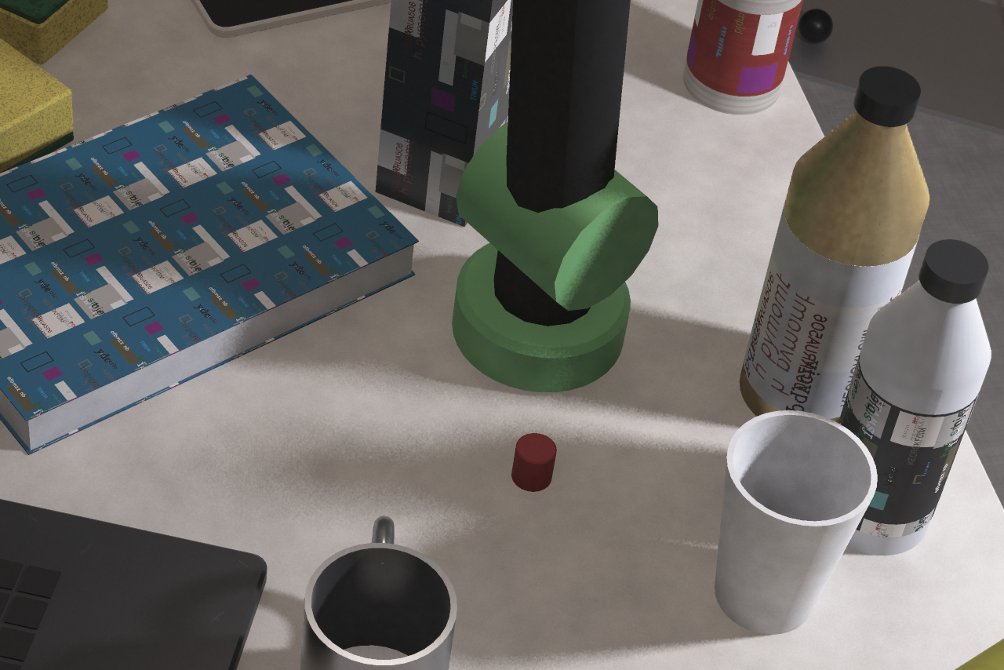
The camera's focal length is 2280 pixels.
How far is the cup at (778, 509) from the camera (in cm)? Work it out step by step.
Physical size ≈ 11.3 cm
Edge pixels: (724, 613), (828, 418)
Size in the image = √((828 - 724)² + (613 - 418)²) = 221 px
Depth = focal length · physical size / size in the image = 2280 · 11.3 / 221 = 116.6 cm
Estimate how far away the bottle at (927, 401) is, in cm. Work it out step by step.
Physical size ≈ 5.9 cm
Edge pixels: (853, 377), (970, 416)
Size in the image = √((970 - 853)² + (416 - 377)²) = 123 px
Depth = focal length · physical size / size in the image = 2280 · 5.9 / 123 = 109.4 cm
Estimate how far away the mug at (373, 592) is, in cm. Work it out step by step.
Physical size ≈ 6.7 cm
Edge pixels: (305, 592), (454, 592)
Size in the image = 454 - 305 = 149 px
Depth = focal length · physical size / size in the image = 2280 · 6.7 / 149 = 102.5 cm
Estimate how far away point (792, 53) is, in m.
2.809
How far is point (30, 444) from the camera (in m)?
1.163
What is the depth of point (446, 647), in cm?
102.3
